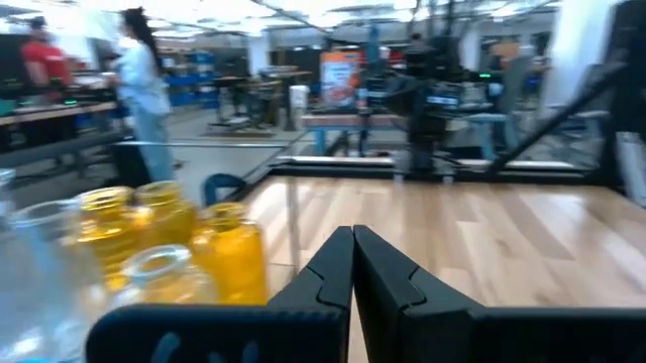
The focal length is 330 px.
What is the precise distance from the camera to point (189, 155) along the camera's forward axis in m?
4.663

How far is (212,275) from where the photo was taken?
255 millimetres

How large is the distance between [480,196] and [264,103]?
516.1 centimetres

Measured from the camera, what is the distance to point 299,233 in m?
0.528

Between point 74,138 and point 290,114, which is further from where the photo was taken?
point 290,114

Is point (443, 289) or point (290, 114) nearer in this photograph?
point (443, 289)

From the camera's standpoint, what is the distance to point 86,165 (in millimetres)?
3780

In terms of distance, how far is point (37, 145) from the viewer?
3.163 m

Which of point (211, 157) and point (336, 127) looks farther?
point (211, 157)

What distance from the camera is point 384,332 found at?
0.229 ft

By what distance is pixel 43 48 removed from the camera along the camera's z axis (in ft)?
11.031

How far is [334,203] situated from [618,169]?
56.5cm

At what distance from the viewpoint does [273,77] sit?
5300 mm

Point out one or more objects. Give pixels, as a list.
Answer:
- standing person (141, 82)

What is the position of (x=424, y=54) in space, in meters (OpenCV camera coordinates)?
(0.170, -0.222, 0.557)

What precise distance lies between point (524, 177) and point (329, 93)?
1.405 m

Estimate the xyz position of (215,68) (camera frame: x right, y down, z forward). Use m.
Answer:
(-1.790, -1.900, 5.314)

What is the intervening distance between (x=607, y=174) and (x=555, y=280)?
0.419 meters
